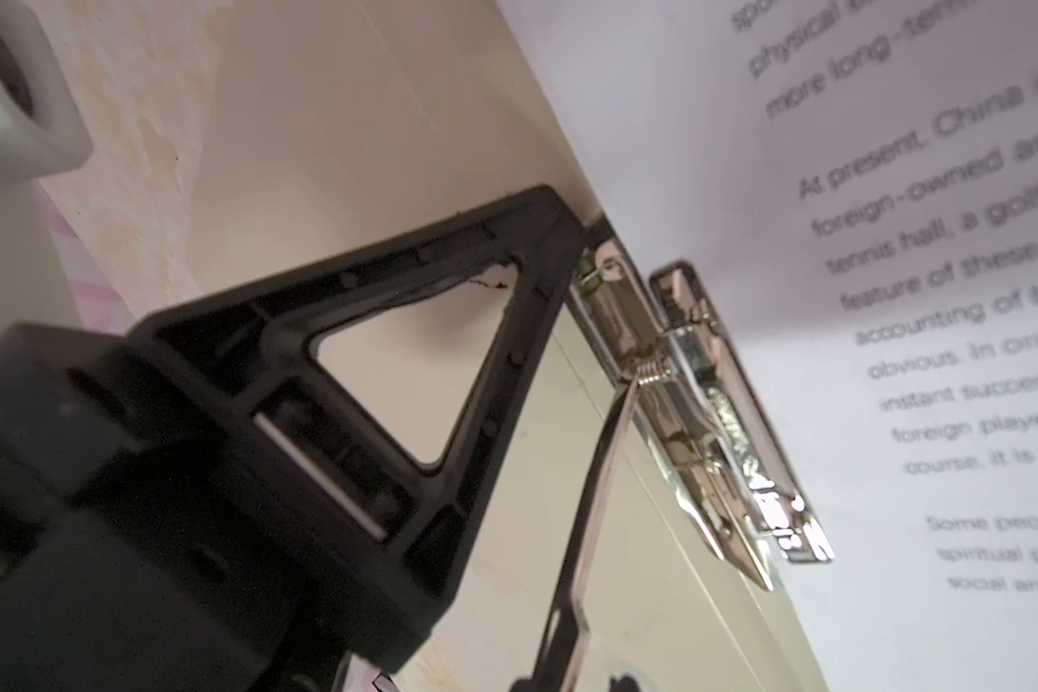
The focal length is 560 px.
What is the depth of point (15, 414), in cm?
6.1
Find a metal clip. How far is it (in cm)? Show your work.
Pixel: (655, 333)
Opposite edges: (596, 223), (777, 554)
Size in the image = sqrt((777 - 596)^2 + (554 - 223)^2) = 377 px
Actual size: about 8.8 cm
Depth = focal length * actual size / size in the image = 560 * 8.8 / 377 = 13.1 cm
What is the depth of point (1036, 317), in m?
0.08
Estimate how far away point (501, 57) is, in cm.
11.8
